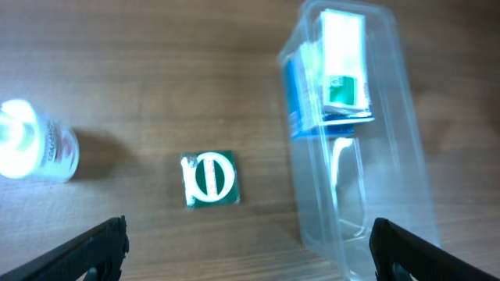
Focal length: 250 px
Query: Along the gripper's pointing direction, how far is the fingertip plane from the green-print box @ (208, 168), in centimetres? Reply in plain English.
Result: The forward offset of the green-print box @ (208, 168) from the gripper's fingertips along the gripper's pointing direction is 18.4 centimetres.
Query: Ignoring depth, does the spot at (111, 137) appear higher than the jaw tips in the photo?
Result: Yes.
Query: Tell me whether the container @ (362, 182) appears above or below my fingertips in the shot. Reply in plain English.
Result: The container @ (362, 182) appears above the fingertips in the shot.
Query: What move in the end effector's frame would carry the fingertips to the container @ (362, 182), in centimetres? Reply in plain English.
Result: Measured from the fingertips in the gripper's frame, the container @ (362, 182) lies 16.7 centimetres to the right, 15.1 centimetres down and 24.3 centimetres forward.
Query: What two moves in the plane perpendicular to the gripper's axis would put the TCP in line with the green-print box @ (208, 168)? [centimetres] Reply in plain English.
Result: The sideways and vertical offset from the gripper's axis to the green-print box @ (208, 168) is 4.9 centimetres to the left and 8.8 centimetres down.
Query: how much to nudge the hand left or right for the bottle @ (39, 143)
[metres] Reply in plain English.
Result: To line the gripper up with the bottle @ (39, 143), it needs to move 0.169 metres to the left.
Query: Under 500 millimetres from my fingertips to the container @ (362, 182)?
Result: yes
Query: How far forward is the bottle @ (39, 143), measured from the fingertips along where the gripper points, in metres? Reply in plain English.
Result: Looking down the gripper's axis, the fingertips are behind the bottle @ (39, 143) by 0.109 metres.
